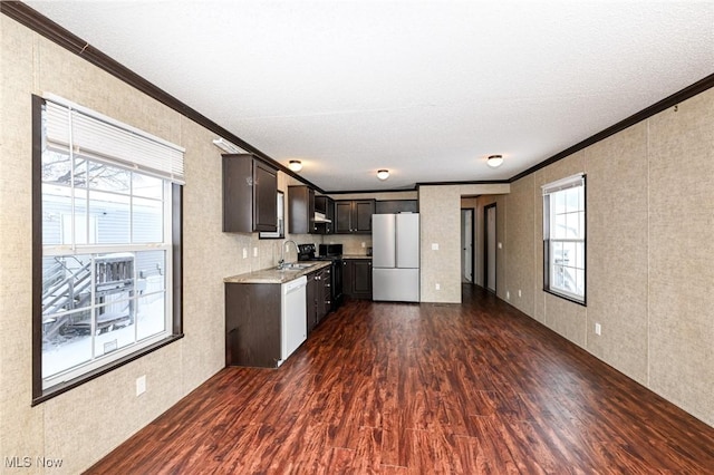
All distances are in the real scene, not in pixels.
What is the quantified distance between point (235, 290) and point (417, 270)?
3.90m

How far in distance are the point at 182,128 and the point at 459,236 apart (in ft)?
16.2

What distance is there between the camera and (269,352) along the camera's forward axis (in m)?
3.13

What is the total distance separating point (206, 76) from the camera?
6.94 ft

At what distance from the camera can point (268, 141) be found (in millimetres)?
3521

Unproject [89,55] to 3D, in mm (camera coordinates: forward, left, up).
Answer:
(1778, 1561, 1066)

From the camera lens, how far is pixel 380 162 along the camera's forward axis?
455 cm

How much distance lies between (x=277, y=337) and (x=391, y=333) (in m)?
1.74

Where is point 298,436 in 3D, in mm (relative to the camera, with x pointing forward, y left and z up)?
(2051, 395, -1342)

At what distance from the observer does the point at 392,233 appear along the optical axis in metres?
6.23

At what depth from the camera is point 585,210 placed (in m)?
3.59

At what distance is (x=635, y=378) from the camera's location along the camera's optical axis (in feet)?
9.23

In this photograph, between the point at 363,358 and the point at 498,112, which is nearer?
the point at 498,112

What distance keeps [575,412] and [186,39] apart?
3.64m

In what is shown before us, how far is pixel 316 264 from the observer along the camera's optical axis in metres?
4.77

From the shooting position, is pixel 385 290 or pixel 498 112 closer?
pixel 498 112

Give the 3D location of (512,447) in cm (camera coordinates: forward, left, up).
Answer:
(193, -98, -133)

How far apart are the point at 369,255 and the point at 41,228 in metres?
5.81

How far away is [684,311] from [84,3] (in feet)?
14.0

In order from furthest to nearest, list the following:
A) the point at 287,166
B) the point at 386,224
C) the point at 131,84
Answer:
the point at 386,224
the point at 287,166
the point at 131,84

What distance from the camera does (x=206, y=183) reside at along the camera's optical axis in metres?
2.91

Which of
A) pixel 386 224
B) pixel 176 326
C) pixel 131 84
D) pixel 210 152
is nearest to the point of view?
pixel 131 84

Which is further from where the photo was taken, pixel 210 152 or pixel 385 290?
pixel 385 290
